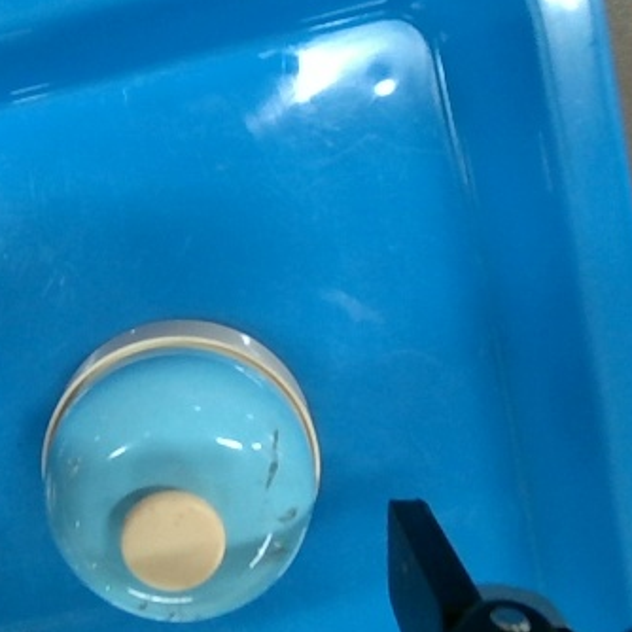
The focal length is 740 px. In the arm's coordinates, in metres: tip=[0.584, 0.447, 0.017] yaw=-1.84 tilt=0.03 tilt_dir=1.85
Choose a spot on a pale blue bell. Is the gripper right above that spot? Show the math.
Pale blue bell: at (180, 470)
Going straight down, the gripper lands at: (171, 515)
Offset right in the picture ≈ 0.004 m
Offset up in the picture ≈ 0.020 m
Picture right, in the arm's axes = (cos(yaw), sin(yaw)) = (cos(-1.84), sin(-1.84)) = (-0.266, -0.964)
Picture up, in the arm's axes = (-sin(yaw), cos(yaw)) = (0.964, -0.266)
Move = offset right × picture right + offset up × picture up = 0.004 × (-0.266, -0.964) + 0.020 × (0.964, -0.266) = (0.018, -0.009) m
New position = tip + move = (0.584, 0.447) + (0.018, -0.009) = (0.602, 0.438) m
Distance to move = √(0.018² + (-0.009)²) = 0.02012 m
Lined up (within 0.02 m)? 0.02012 ≥ 0.02, so no
